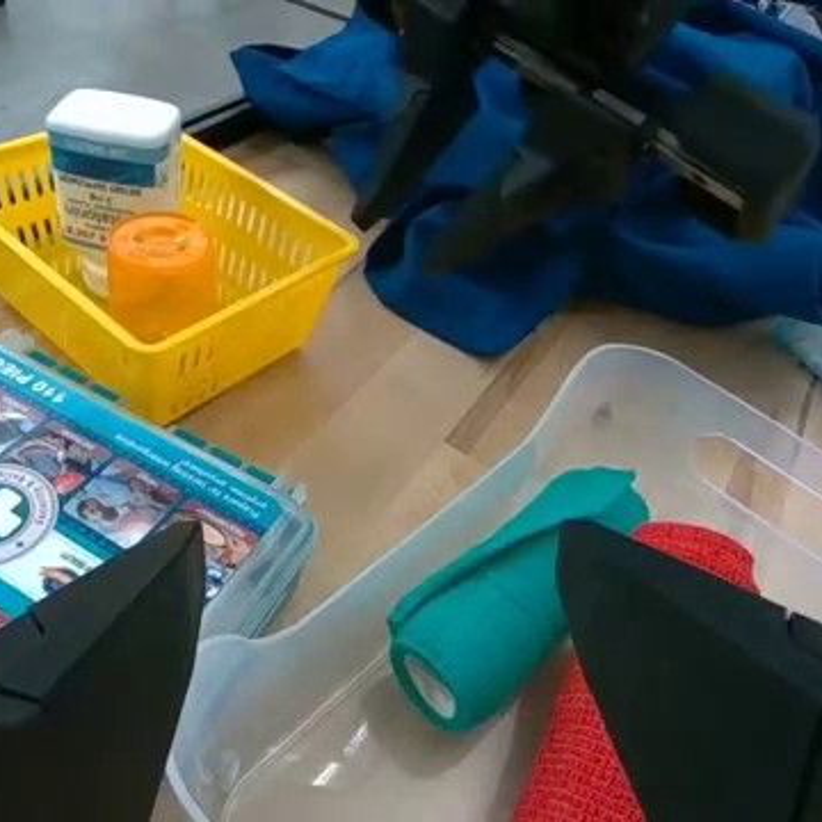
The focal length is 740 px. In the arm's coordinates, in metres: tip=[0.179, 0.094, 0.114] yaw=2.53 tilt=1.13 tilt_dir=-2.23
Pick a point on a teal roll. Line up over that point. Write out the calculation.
Teal roll: at (478, 624)
Going straight down, the gripper lands at: (307, 816)
Gap right in the image ≈ 0.043 m
Gap up in the image ≈ 0.039 m
Image right, in the arm's axes = (cos(yaw), sin(yaw)) = (cos(2.53), sin(2.53)) = (-0.819, 0.574)
Image up, in the arm's axes = (-sin(yaw), cos(yaw)) = (-0.574, -0.819)
Move = gap right · image right + gap up · image up = 0.043 · (-0.819, 0.574) + 0.039 · (-0.574, -0.819) = (-0.058, -0.007) m
Goal = tip + move = (0.179, 0.094) + (-0.058, -0.007) = (0.121, 0.087) m
Distance to move = √((-0.058)² + (-0.007)²) = 0.058 m
Already lined up (within 0.02 m)? 0.058 ≥ 0.02, so no
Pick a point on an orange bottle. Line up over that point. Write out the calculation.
Orange bottle: at (158, 250)
Going straight down, the gripper lands at: (307, 816)
Gap right in the image ≈ -0.060 m
Gap up in the image ≈ 0.161 m
Image right, in the arm's axes = (cos(yaw), sin(yaw)) = (cos(2.53), sin(2.53)) = (-0.819, 0.574)
Image up, in the arm's axes = (-sin(yaw), cos(yaw)) = (-0.574, -0.819)
Move = gap right · image right + gap up · image up = -0.060 · (-0.819, 0.574) + 0.161 · (-0.574, -0.819) = (-0.043, -0.166) m
Goal = tip + move = (0.179, 0.094) + (-0.043, -0.166) = (0.136, -0.072) m
Distance to move = √((-0.043)² + (-0.166)²) = 0.171 m
Already lined up (within 0.02 m)? 0.171 ≥ 0.02, so no
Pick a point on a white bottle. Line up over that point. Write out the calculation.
White bottle: at (113, 129)
Going straight down, the gripper lands at: (307, 816)
Gap right in the image ≈ -0.085 m
Gap up in the image ≈ 0.213 m
Image right, in the arm's axes = (cos(yaw), sin(yaw)) = (cos(2.53), sin(2.53)) = (-0.819, 0.574)
Image up, in the arm's axes = (-sin(yaw), cos(yaw)) = (-0.574, -0.819)
Move = gap right · image right + gap up · image up = -0.085 · (-0.819, 0.574) + 0.213 · (-0.574, -0.819) = (-0.053, -0.223) m
Goal = tip + move = (0.179, 0.094) + (-0.053, -0.223) = (0.126, -0.129) m
Distance to move = √((-0.053)² + (-0.223)²) = 0.229 m
Already lined up (within 0.02 m)? 0.229 ≥ 0.02, so no
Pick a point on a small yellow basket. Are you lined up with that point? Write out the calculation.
Small yellow basket: at (284, 250)
Going straight down, the gripper lands at: (307, 816)
Gap right in the image ≈ -0.016 m
Gap up in the image ≈ 0.222 m
Image right, in the arm's axes = (cos(yaw), sin(yaw)) = (cos(2.53), sin(2.53)) = (-0.819, 0.574)
Image up, in the arm's axes = (-sin(yaw), cos(yaw)) = (-0.574, -0.819)
Move = gap right · image right + gap up · image up = -0.016 · (-0.819, 0.574) + 0.222 · (-0.574, -0.819) = (-0.114, -0.191) m
Goal = tip + move = (0.179, 0.094) + (-0.114, -0.191) = (0.065, -0.097) m
Distance to move = √((-0.114)² + (-0.191)²) = 0.222 m
Lined up (within 0.02 m)? 0.222 ≥ 0.02, so no
